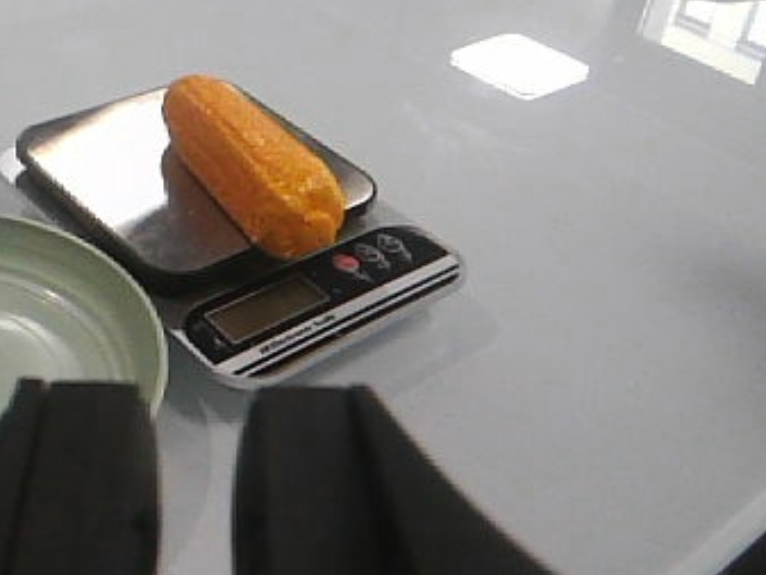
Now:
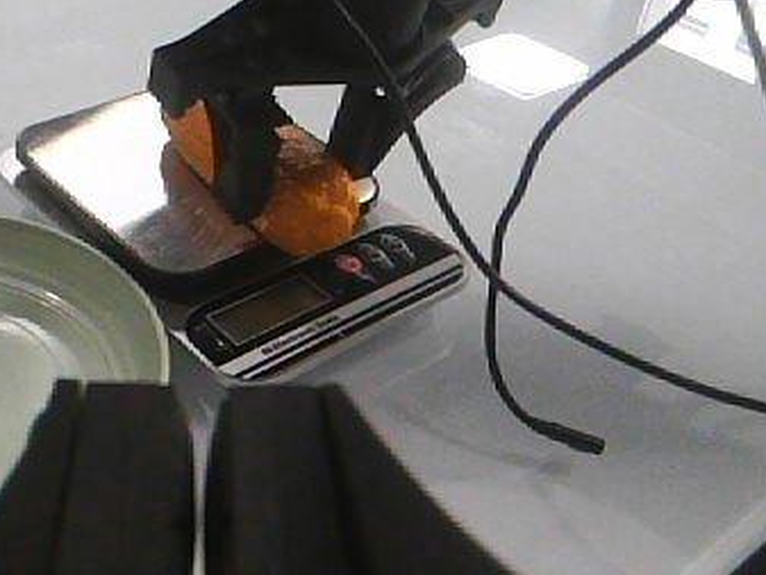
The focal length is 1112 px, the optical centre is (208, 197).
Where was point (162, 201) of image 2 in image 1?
[162, 200]
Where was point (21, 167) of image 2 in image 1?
[22, 166]
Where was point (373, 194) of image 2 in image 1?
[371, 195]
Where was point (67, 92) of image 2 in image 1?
[68, 92]
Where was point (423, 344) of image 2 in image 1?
[420, 344]
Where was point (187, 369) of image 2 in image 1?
[186, 368]
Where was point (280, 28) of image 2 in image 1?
moved
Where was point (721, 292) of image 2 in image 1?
[717, 292]
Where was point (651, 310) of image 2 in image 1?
[647, 310]
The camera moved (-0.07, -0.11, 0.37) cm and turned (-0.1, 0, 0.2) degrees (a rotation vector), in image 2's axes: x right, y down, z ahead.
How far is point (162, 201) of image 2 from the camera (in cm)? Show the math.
Same point in image 1: (162, 200)
Lens distortion: small
With the camera's turn undone = (162, 200) rotated by (0.1, 0, -0.2) degrees = (162, 198)
Shift in y = 198 - 201 = -3 px, too small to triangulate
Estimated depth ≈ 50.8 cm
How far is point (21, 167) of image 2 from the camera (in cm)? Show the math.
Same point in image 1: (22, 166)
Lens distortion: small
With the camera's turn undone = (22, 166) rotated by (0.1, 0, -0.2) degrees = (22, 165)
Shift in y = 165 - 167 = -2 px, too small to triangulate
Estimated depth ≈ 54.6 cm
